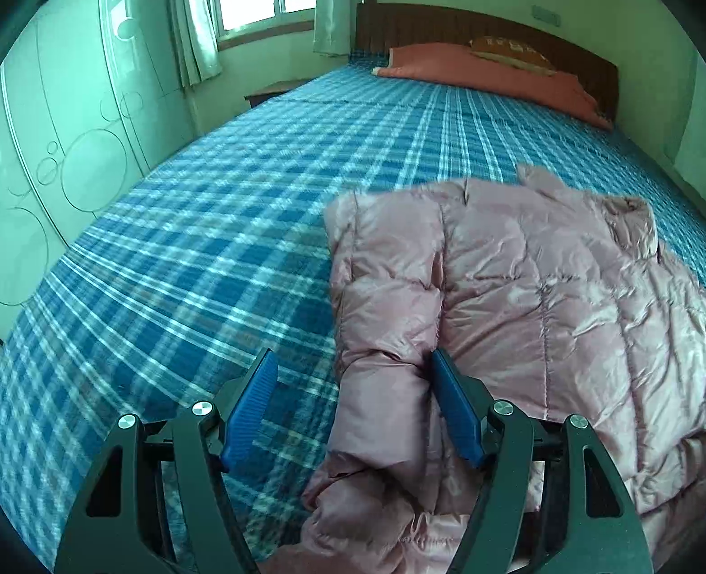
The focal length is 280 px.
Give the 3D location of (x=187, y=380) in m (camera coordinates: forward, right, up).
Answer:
(0.136, -0.097, -0.054)

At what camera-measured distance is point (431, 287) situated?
131 millimetres

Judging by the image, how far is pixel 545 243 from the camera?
142 mm

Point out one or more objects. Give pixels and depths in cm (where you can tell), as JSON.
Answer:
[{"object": "salmon pillow", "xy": [488, 77], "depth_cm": 73.2}, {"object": "folded sleeve", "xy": [380, 344], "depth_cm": 10.6}, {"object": "wardrobe", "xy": [60, 127]}, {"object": "blue plaid bed", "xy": [227, 244], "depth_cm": 21.8}, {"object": "nightstand", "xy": [272, 89], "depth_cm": 126.2}, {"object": "small brown cushion", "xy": [510, 48]}]

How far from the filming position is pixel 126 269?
0.678 ft

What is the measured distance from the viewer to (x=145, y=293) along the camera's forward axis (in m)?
0.184

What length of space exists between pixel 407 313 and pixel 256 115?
2.002 ft

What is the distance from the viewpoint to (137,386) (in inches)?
5.14

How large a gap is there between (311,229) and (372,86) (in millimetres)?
706

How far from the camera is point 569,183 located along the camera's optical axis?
286mm

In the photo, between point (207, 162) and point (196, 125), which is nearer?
point (207, 162)

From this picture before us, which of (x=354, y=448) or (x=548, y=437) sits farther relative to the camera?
(x=354, y=448)

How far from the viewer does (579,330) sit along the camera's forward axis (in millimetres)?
99

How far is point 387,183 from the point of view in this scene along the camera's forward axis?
27.4 centimetres

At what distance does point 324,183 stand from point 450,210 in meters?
0.154

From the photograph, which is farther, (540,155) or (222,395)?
(540,155)

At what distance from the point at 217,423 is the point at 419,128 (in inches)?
18.46

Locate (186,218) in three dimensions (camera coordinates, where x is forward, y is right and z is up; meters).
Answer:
(0.255, -0.178, 0.073)
